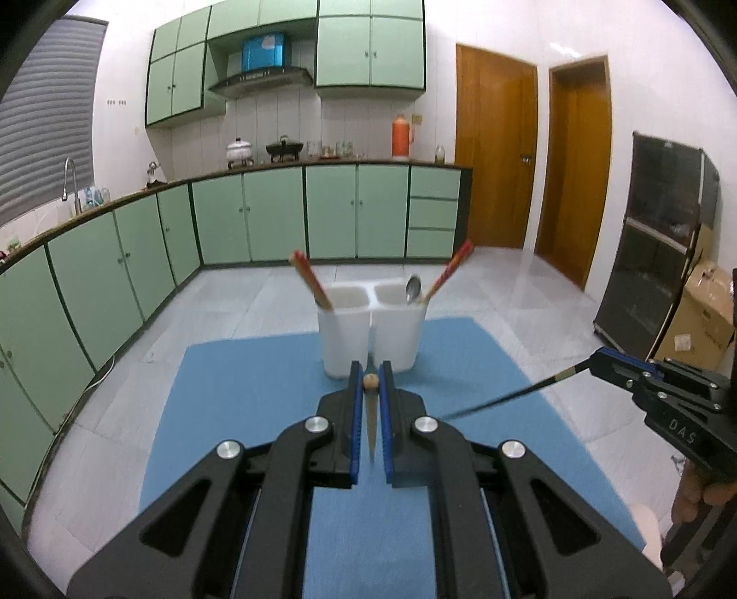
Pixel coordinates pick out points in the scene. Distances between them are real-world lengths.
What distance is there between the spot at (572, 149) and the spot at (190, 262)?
The distance is about 342.1 cm.
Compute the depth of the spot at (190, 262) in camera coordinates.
Depth: 187.8 cm.
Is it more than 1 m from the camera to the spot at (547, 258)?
Yes.
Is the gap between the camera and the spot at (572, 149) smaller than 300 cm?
Yes.
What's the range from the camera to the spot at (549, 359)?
About 117.0 cm.
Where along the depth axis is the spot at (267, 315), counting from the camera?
The spot at (267, 315) sits about 149.8 cm away.
